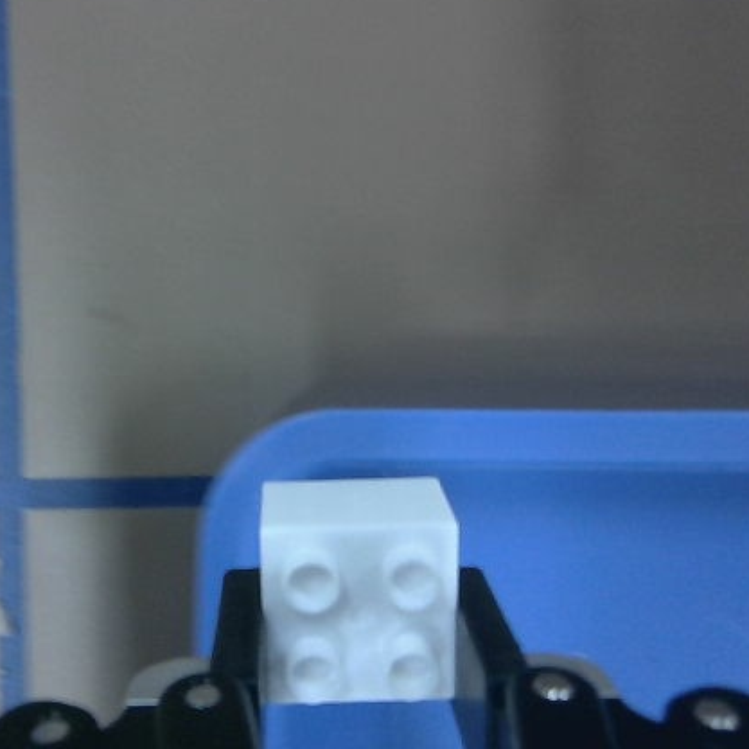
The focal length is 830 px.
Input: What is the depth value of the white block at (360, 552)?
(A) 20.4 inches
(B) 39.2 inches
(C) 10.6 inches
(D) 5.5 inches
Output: (D)
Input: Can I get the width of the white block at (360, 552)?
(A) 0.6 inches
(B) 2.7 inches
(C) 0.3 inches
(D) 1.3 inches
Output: (D)
